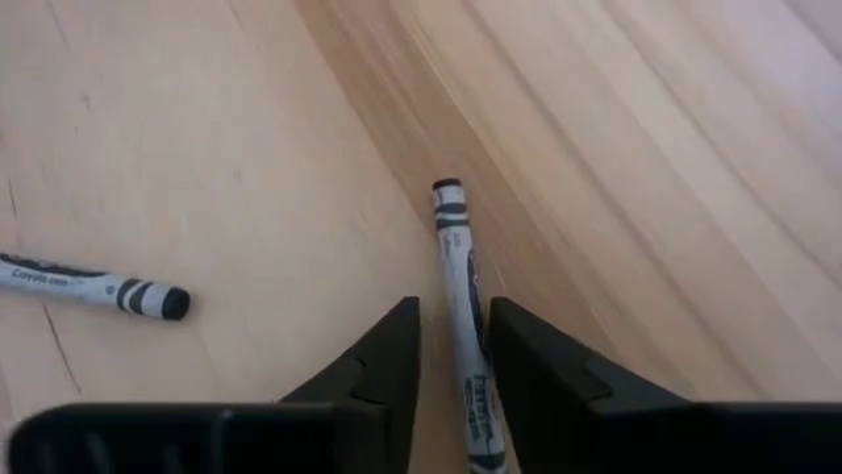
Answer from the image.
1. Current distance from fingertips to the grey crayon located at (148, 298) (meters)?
0.074 metres
